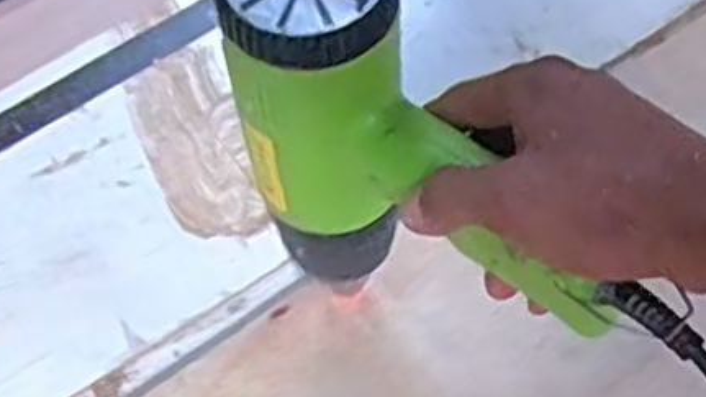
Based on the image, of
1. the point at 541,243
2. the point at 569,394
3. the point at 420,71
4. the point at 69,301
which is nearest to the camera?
the point at 541,243

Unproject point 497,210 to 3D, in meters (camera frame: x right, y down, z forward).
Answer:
(0.049, 0.004, 0.353)

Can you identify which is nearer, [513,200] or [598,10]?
[513,200]

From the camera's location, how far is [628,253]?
0.336 meters

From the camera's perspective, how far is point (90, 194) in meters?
0.680

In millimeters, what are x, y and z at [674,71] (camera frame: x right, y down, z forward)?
(218, -86, 691)

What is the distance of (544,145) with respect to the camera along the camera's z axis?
0.347m

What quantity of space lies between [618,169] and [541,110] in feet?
0.135

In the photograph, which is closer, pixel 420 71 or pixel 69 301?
pixel 69 301

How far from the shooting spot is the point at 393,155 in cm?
42.4

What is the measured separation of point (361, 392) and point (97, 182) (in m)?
0.225

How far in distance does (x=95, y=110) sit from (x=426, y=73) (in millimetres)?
223

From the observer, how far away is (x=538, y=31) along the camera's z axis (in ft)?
2.379

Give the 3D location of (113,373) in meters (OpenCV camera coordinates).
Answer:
(-0.141, 0.103, 0.634)

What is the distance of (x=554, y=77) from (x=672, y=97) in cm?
35.6

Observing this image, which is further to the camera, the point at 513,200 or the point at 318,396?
the point at 318,396

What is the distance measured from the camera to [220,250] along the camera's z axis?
657mm

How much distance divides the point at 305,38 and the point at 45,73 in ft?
1.304

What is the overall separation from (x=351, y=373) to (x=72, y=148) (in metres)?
0.243

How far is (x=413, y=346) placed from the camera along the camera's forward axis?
0.601 meters

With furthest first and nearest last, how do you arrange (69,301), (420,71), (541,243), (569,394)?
1. (420,71)
2. (69,301)
3. (569,394)
4. (541,243)

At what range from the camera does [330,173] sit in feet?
1.473

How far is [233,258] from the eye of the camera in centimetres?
65.4
